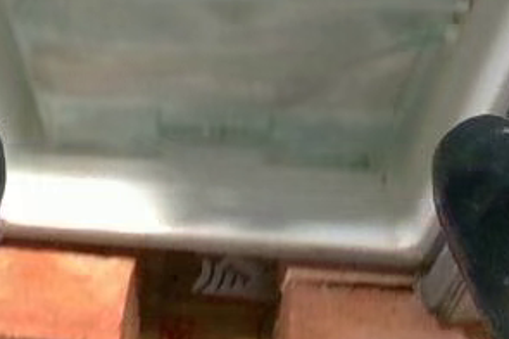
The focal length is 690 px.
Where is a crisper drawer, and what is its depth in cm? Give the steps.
Pixel: (216, 47)
Endpoints: (24, 61), (413, 83)
Apparent size = sqrt((413 - 24)^2 + (83 - 61)^2) = 390 px
Real size ≈ 33.8 cm
Depth = focal length * real size / apparent size = 690 * 33.8 / 390 = 59.8 cm
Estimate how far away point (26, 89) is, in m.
0.642
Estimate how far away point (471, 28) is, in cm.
50.9
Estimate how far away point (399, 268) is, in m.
0.650
